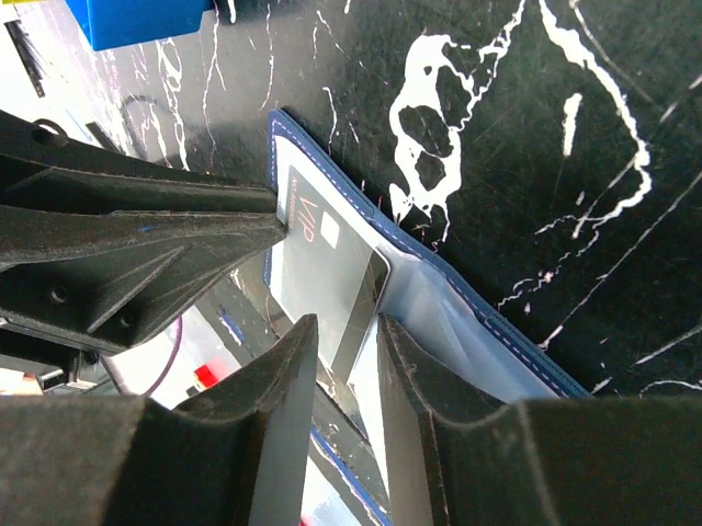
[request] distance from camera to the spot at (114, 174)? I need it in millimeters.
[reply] Roughly 145 mm
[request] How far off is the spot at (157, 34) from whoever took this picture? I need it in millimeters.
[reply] Roughly 148 mm
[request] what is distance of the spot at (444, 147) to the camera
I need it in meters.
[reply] Roughly 0.103 m
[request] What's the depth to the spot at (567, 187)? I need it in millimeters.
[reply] Roughly 84 mm
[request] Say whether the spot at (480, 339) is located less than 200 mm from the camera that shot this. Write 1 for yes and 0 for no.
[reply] 1
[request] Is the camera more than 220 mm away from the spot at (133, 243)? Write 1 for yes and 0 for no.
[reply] 0
